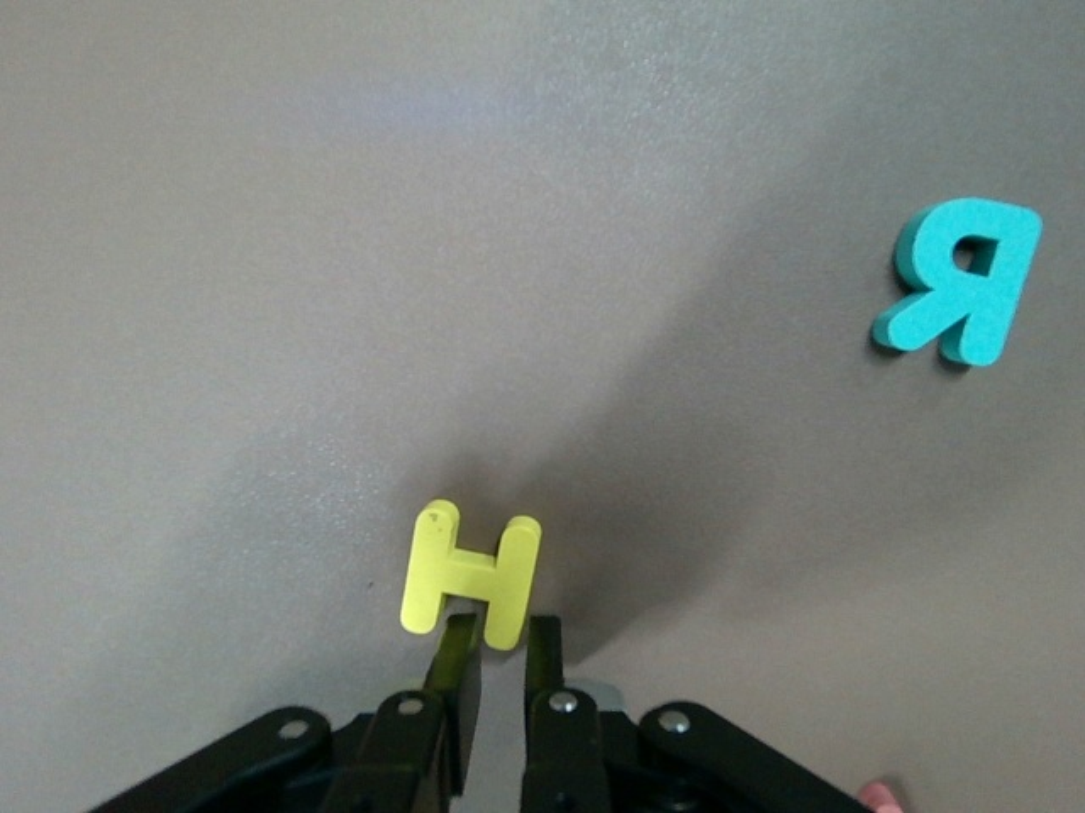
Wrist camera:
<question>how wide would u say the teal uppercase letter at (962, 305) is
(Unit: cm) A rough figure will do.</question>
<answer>It's about 3 cm across.</answer>
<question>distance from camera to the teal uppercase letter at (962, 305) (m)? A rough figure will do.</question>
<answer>0.14 m from the camera.</answer>
